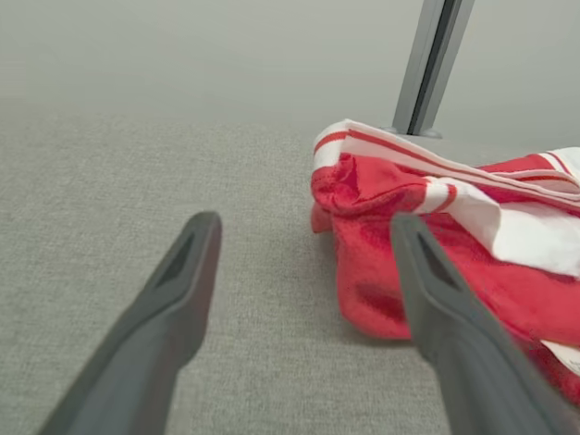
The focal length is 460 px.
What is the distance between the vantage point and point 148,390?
6.9 centimetres

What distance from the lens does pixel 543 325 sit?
0.182 meters

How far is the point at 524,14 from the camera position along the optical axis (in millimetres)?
612

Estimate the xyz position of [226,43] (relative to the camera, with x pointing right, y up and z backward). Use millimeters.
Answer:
(-90, 247, -635)

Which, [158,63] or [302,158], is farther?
[158,63]

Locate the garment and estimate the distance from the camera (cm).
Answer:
[562, 283], 20.0 cm

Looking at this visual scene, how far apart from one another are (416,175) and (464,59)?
0.540 metres

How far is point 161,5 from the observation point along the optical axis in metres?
0.607

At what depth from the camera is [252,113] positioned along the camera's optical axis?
2.280ft

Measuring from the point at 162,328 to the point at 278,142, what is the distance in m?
0.301

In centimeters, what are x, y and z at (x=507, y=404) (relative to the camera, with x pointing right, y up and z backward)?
(3.0, -2.6, -6.2)

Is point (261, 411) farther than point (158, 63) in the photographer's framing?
No

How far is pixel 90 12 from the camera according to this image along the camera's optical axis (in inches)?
24.11

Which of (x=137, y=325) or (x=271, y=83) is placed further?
(x=271, y=83)

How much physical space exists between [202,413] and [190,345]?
0.110 meters

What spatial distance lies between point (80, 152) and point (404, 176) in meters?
0.237

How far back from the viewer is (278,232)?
264mm

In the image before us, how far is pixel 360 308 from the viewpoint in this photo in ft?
0.633
